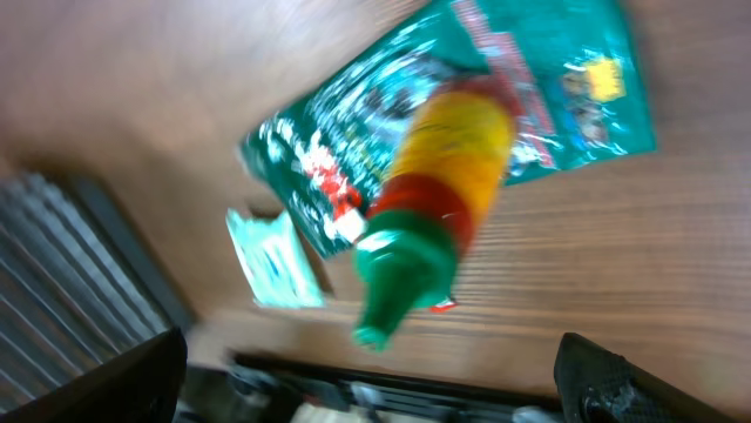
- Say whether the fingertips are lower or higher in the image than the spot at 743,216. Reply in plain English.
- The fingertips are lower in the image.
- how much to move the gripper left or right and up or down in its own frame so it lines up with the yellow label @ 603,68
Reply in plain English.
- The alignment correction needed for the yellow label @ 603,68 in the gripper's frame is 4.8 inches right and 2.2 inches up.
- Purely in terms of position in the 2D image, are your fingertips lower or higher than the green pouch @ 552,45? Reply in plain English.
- The fingertips are lower in the 2D image.
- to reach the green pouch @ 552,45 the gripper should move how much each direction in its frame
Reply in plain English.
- 3.8 inches right, 2.7 inches up and 5.9 inches forward from the fingertips.
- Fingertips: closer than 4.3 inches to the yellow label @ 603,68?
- no
